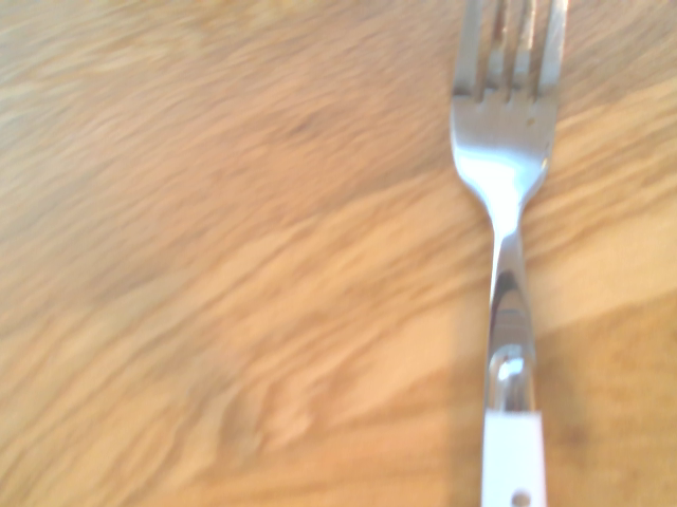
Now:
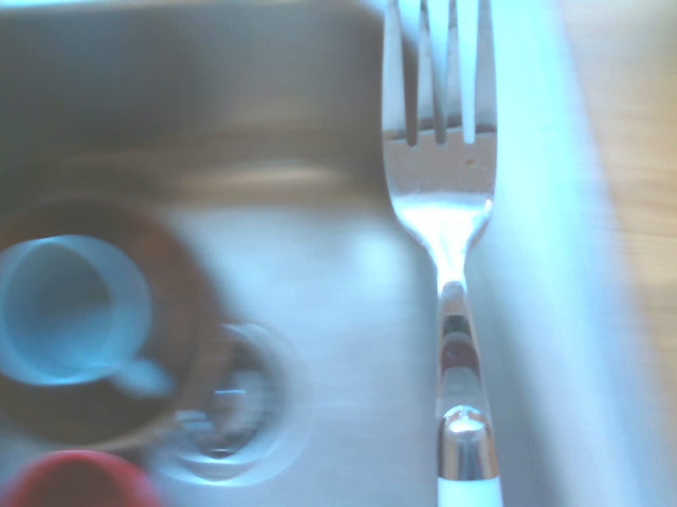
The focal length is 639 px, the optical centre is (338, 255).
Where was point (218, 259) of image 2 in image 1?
out of view
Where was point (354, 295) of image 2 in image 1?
out of view
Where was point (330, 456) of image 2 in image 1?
out of view
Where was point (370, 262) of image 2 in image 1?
out of view
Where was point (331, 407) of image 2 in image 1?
out of view
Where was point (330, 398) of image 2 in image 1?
out of view
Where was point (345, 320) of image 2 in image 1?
out of view
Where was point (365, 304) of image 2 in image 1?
out of view
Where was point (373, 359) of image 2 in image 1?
out of view
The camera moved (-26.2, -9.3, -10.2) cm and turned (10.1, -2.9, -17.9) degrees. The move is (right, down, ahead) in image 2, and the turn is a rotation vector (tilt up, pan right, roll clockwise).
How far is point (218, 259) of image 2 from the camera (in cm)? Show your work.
Match in image 1: out of view, so can't triangulate
Estimated depth ≈ 47.7 cm
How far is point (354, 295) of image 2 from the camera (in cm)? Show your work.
Match in image 1: out of view, so can't triangulate
Estimated depth ≈ 47.1 cm
